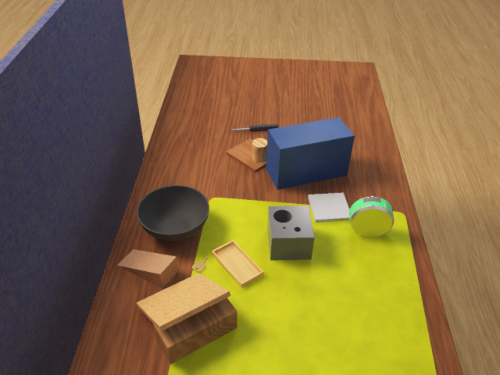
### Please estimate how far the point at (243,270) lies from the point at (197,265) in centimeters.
8.8

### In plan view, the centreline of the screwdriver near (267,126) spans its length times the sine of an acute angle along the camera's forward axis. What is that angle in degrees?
9

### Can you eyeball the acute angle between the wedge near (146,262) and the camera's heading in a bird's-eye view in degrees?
61

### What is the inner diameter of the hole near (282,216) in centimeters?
3.6

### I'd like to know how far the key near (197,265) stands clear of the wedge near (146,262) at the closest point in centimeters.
2.7

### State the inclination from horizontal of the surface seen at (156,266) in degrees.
21

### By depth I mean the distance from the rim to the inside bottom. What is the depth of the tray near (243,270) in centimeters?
0.8

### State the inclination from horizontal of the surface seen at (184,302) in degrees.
32

